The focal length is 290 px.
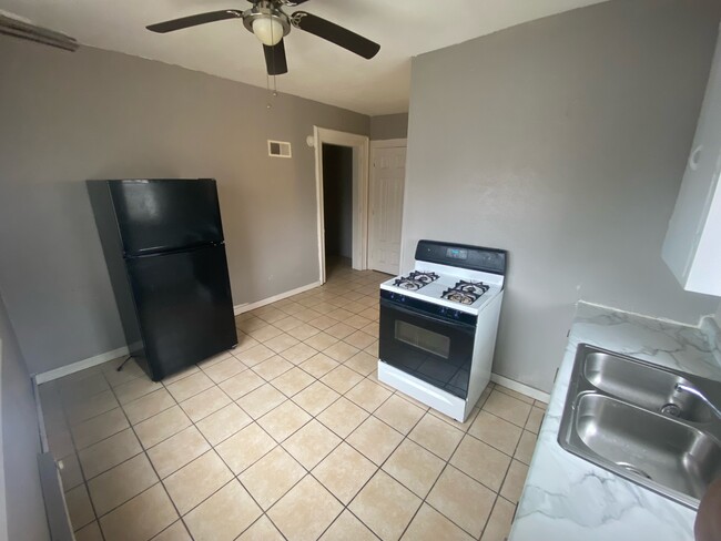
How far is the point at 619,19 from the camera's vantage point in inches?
58.0

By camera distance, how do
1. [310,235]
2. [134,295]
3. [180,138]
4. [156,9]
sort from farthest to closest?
1. [310,235]
2. [180,138]
3. [134,295]
4. [156,9]

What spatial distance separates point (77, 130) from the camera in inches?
83.5

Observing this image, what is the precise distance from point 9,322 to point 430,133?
320 cm

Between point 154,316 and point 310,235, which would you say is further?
point 310,235

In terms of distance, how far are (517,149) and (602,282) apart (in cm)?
95

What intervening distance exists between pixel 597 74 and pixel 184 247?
2772 mm

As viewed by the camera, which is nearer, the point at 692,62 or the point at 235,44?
the point at 692,62

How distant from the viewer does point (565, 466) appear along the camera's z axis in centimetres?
77

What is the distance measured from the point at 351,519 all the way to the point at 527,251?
1822 millimetres

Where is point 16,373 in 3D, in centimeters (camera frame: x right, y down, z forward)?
(-186, 55, 159)

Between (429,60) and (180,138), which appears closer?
(429,60)

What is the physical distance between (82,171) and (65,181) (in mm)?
126

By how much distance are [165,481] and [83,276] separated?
5.66ft

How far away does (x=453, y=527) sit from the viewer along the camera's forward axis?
135 cm

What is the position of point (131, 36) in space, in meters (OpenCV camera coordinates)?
(-1.51, -1.55, 1.95)

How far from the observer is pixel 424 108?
220 cm

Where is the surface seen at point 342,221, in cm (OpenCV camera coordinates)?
(-35, -95, 568)

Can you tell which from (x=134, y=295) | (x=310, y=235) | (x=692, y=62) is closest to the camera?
(x=692, y=62)

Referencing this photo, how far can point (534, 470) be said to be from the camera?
762 millimetres

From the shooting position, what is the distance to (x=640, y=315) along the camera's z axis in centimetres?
164

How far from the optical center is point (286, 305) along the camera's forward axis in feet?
12.0

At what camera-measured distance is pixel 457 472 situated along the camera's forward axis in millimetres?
1605
